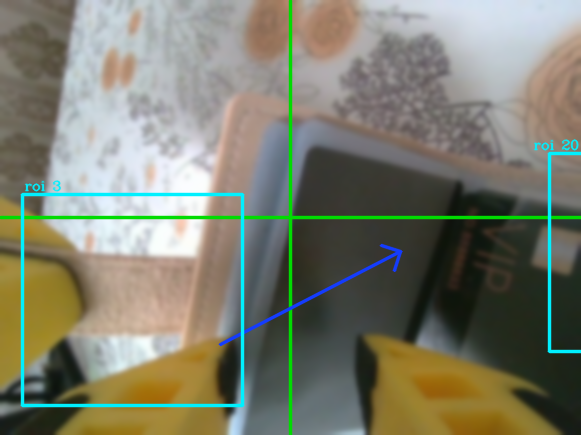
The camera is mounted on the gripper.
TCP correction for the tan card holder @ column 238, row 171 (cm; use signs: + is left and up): +1.3, +4.8
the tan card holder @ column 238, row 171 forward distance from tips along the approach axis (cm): 0.6
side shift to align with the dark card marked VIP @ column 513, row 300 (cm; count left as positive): -5.8
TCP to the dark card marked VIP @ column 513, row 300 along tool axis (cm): 0.6
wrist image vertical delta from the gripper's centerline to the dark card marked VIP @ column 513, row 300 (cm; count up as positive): +1.1
